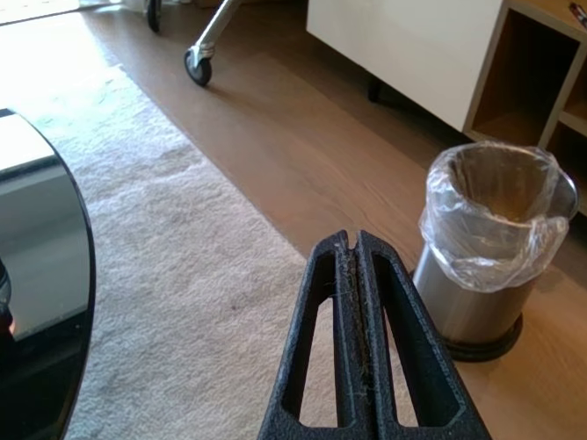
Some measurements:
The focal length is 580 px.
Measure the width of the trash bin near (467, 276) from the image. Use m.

0.182 meters

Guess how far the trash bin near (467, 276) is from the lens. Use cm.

81.4 centimeters

